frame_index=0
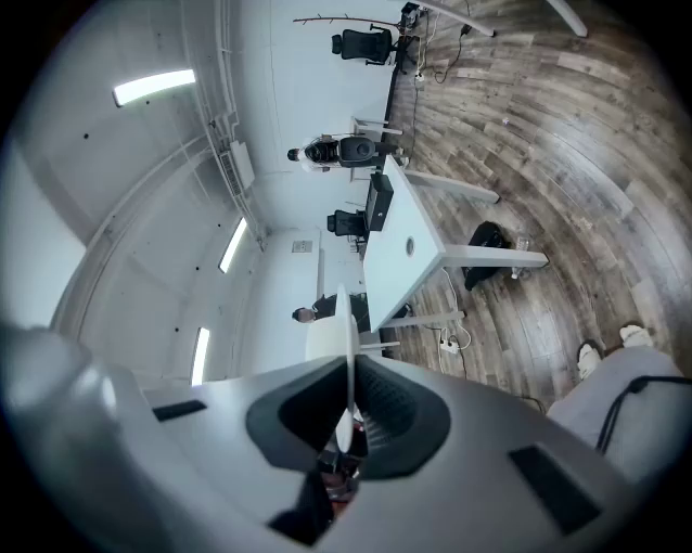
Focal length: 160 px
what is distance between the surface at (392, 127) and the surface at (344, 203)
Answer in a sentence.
It comes to 2.1 m.

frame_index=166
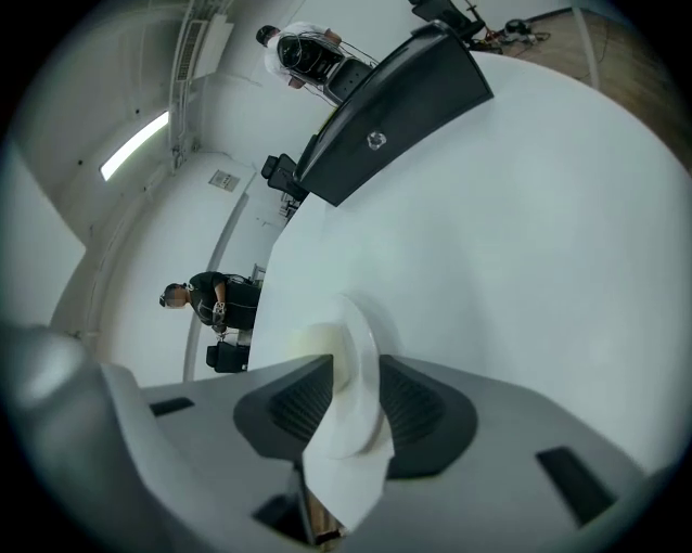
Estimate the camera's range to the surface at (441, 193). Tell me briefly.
0.1 m from the camera.

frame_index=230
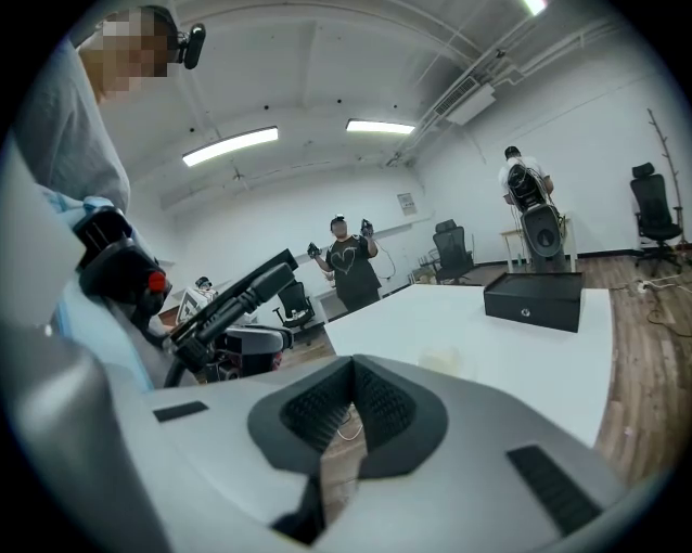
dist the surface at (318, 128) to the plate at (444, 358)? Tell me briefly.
~3.1 m

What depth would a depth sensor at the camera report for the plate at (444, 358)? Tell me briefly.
Somewhere near 0.3 m.

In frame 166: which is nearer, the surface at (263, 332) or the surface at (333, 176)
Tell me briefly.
The surface at (333, 176), it seems.

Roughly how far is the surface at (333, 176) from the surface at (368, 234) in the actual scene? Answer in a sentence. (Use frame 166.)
My estimate is 0.1 m.

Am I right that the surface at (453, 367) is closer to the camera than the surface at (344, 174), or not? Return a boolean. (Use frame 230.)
True

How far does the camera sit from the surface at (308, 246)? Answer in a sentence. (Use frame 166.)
I'd say 0.3 m.

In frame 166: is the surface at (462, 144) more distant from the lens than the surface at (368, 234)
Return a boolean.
False

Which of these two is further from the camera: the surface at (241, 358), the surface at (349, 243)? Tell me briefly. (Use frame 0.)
Looks like the surface at (349, 243).

